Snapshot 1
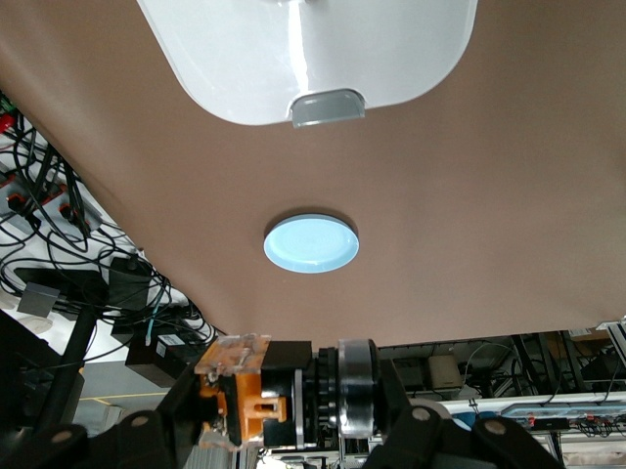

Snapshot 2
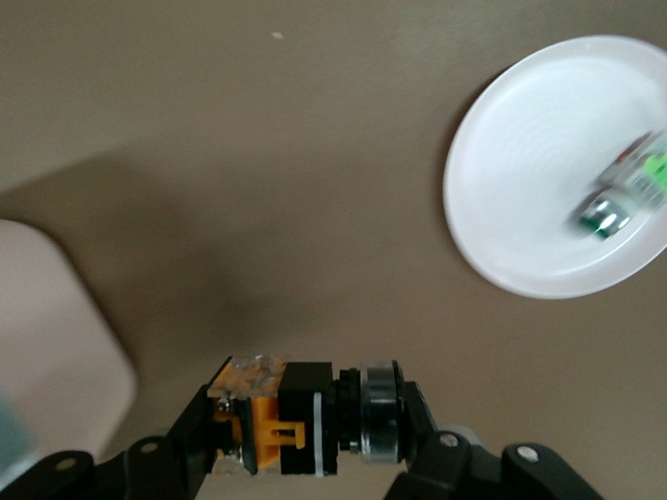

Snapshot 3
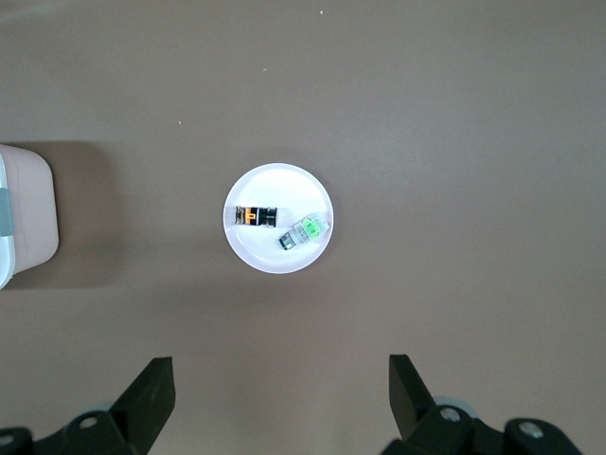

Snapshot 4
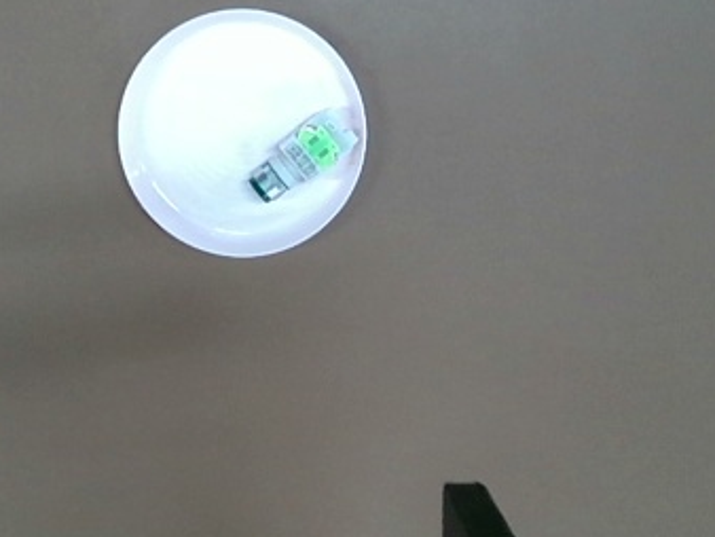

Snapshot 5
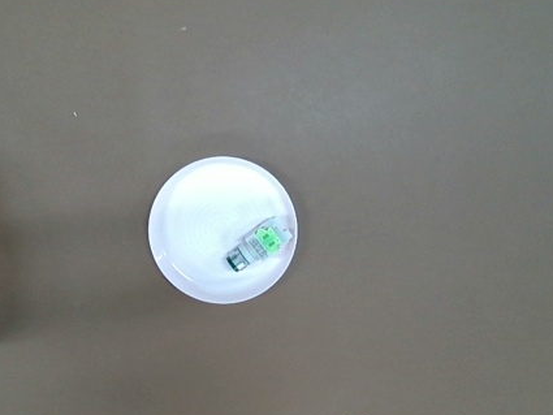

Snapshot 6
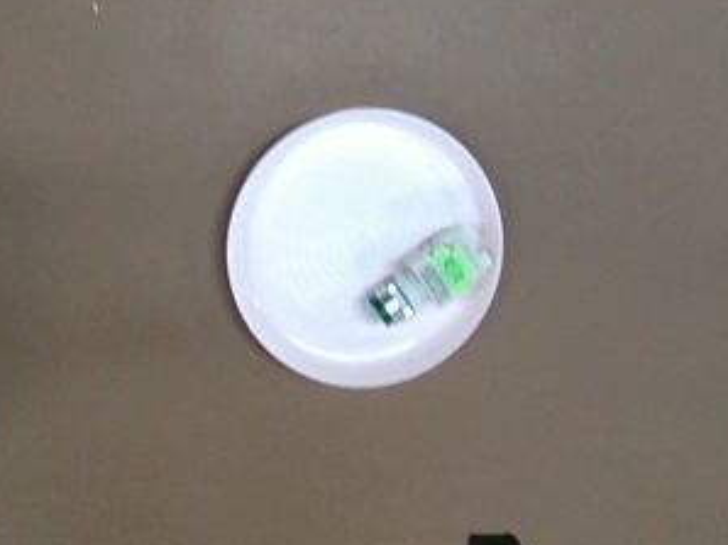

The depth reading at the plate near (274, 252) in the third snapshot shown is 630 millimetres.
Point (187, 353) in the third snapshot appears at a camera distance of 657 millimetres.
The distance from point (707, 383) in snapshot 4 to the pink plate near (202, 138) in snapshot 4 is 442 millimetres.
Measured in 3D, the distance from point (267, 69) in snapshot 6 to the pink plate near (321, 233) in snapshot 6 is 113 millimetres.
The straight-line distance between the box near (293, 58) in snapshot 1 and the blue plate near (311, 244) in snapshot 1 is 493 millimetres.
